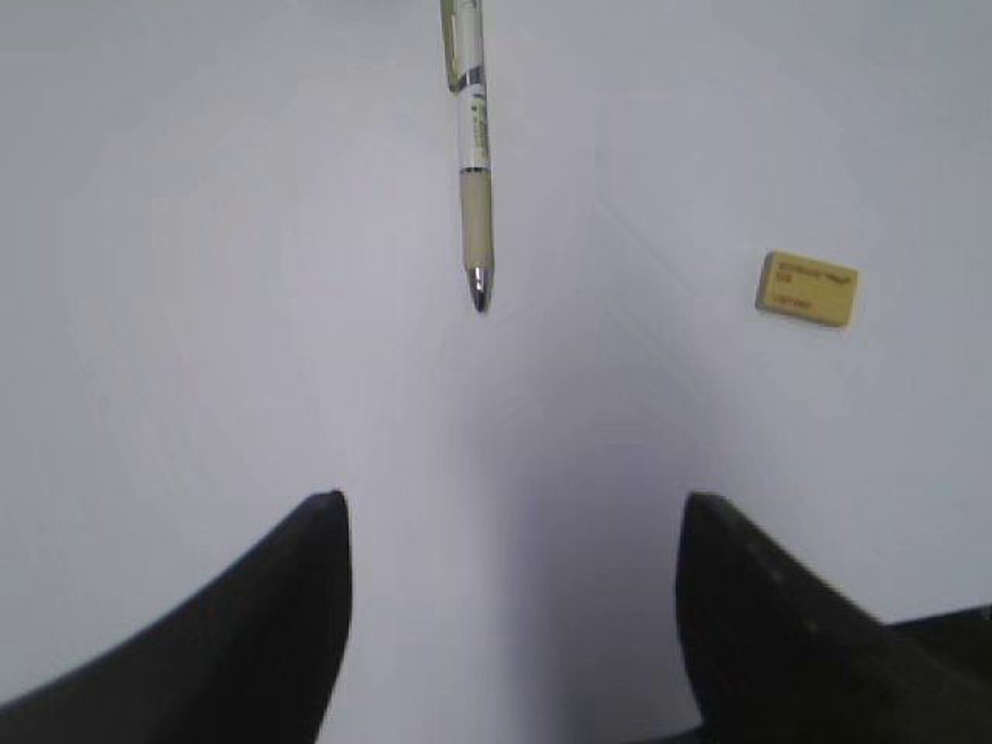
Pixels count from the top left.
Horizontally, the eraser is offset from the gripper to the right.
Pointing the fingers straight at the pen calls for a shift of 1.1 cm to the left and 4.3 cm up.
The forward offset of the eraser from the gripper's fingertips along the tool axis is 17.3 cm.
